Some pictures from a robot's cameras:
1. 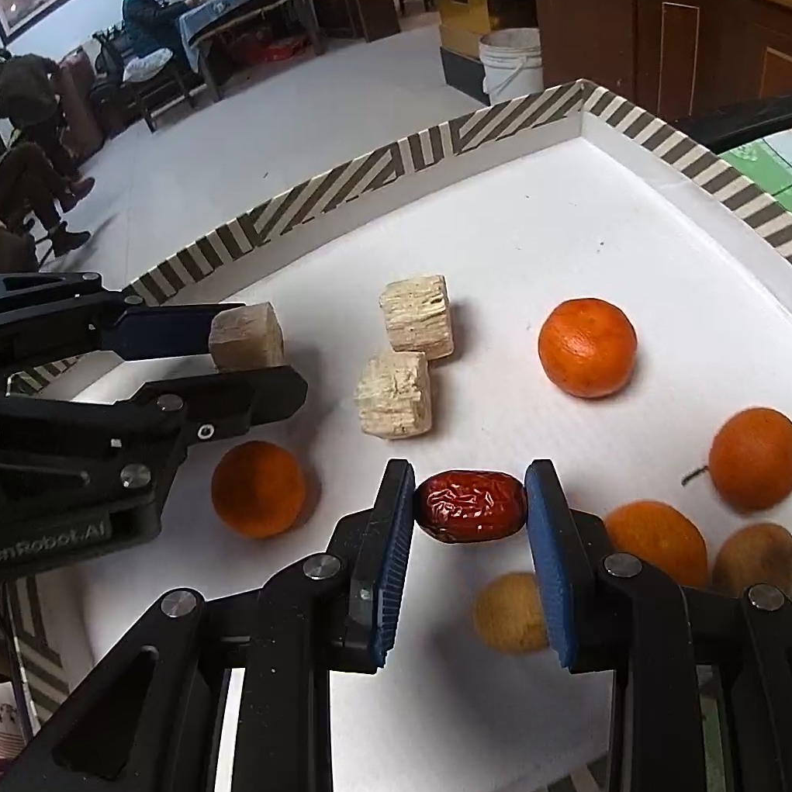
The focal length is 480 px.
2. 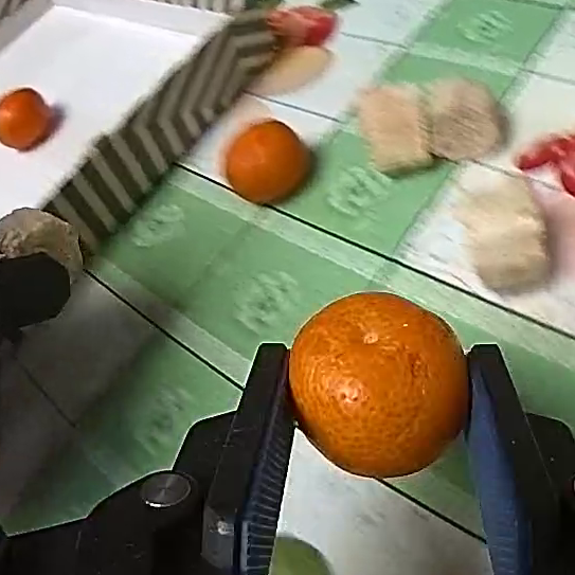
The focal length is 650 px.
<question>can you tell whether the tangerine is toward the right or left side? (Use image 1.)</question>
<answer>right</answer>
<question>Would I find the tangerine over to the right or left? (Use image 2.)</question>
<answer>right</answer>
